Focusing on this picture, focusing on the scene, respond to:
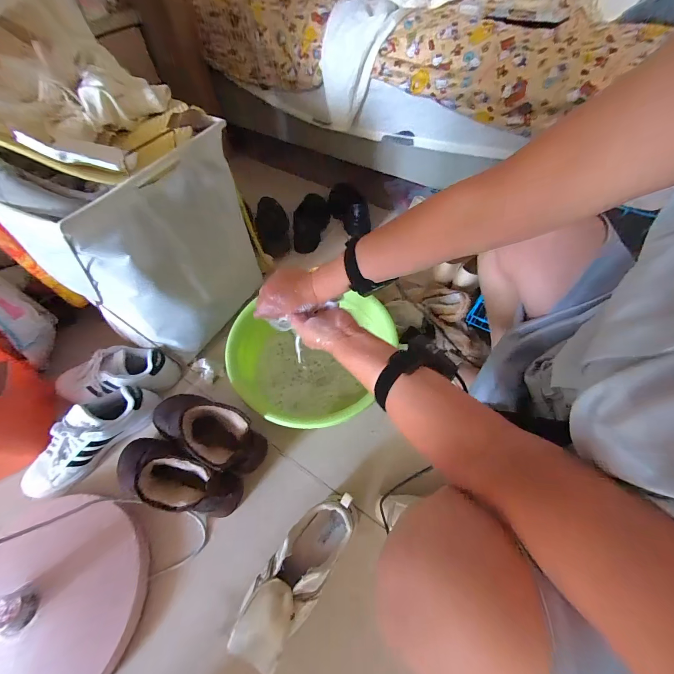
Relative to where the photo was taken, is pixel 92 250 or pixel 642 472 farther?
pixel 92 250

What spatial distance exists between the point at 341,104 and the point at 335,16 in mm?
182

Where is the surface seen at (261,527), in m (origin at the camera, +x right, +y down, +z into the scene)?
(-0.155, 0.393, 0.624)

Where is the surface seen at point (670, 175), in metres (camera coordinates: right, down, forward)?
(0.225, -0.110, 0.205)

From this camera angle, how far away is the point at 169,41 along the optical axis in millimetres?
1175

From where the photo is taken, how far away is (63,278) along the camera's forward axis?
554mm

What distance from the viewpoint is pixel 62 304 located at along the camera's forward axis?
0.799 meters

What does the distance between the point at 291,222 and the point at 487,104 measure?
610 millimetres

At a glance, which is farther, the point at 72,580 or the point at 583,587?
the point at 72,580

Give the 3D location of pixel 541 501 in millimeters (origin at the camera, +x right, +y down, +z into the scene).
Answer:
(139, 112, 206)

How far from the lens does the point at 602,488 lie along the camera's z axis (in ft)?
0.642

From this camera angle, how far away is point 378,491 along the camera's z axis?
604 mm

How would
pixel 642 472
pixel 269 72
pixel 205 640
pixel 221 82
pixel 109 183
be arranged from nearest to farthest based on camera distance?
pixel 642 472
pixel 109 183
pixel 205 640
pixel 269 72
pixel 221 82

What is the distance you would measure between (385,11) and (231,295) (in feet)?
2.712

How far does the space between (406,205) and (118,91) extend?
33.98 inches

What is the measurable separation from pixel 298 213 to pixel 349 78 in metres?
0.399

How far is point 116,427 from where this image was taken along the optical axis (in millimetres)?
639

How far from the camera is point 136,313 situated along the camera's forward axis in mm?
624

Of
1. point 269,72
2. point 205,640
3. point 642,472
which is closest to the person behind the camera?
point 642,472

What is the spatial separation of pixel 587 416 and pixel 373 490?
482 mm

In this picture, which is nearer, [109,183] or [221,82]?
[109,183]

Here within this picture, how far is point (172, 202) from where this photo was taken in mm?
553

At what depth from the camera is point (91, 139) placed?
20.27 inches
